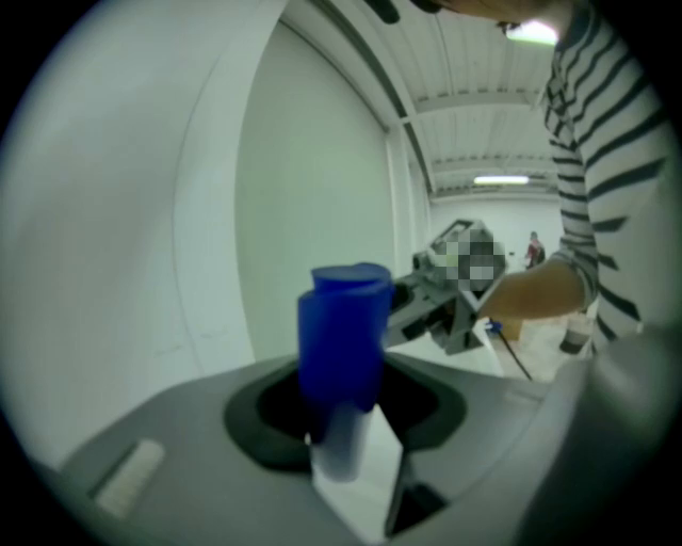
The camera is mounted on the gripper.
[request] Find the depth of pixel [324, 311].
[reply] 72 millimetres
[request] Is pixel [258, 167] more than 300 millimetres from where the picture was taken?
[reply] yep
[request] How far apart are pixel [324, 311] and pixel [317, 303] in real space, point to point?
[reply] 5 millimetres
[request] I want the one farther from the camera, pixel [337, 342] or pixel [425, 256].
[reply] pixel [425, 256]
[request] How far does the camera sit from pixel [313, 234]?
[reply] 614 millimetres
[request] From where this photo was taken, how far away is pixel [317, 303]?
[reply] 73 millimetres
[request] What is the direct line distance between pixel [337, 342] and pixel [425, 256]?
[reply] 166 millimetres
